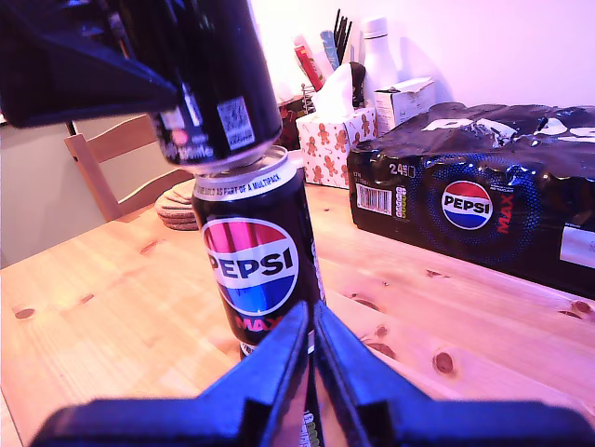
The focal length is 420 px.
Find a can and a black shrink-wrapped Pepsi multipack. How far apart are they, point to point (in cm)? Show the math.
Can: pixel (251, 209), depth ≈ 21.5 cm
Black shrink-wrapped Pepsi multipack: pixel (486, 185), depth ≈ 44.6 cm
Offset across the image ≈ 22.2 cm
Depth offset = 44.6 - 21.5 = 23.1 cm
Straight-line distance = √(offset across the image² + depth offset²) = √(22.2² + 23.1²) = 32.0 cm
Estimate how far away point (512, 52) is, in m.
0.63
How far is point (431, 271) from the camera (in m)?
0.50
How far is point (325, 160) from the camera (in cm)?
76.1
